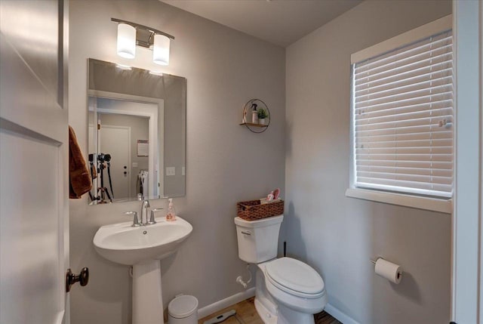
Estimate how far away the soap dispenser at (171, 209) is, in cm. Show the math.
Endpoints: (170, 198), (170, 221)
Physical span ≈ 17.4 cm
Apparent span = 221 − 198 = 23 px
Focal length ≈ 210 px
Depth = focal length × physical span ÷ apparent span = 210 × 17.4 ÷ 23 = 158.9 cm
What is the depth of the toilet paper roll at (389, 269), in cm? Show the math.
Endpoints: (374, 264), (401, 276)
Physical span ≈ 18.8 cm
Apparent span = √((401 − 374)² + (276 − 264)²) = 30 px
Depth = focal length × physical span ÷ apparent span = 210 × 18.8 ÷ 30 = 131.6 cm
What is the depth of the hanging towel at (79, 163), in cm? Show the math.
Endpoints: (70, 126), (71, 199)
Physical span ≈ 36.5 cm
Apparent span = √((71 − 70)² + (199 − 126)²) = 73 px
Depth = focal length × physical span ÷ apparent span = 210 × 36.5 ÷ 73 = 105.0 cm
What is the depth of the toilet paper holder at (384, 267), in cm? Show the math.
Endpoints: (371, 261), (401, 274)
Physical span ≈ 23.0 cm
Apparent span = √((401 − 371)² + (274 − 261)²) = 33 px
Depth = focal length × physical span ÷ apparent span = 210 × 23.0 ÷ 33 = 146.4 cm
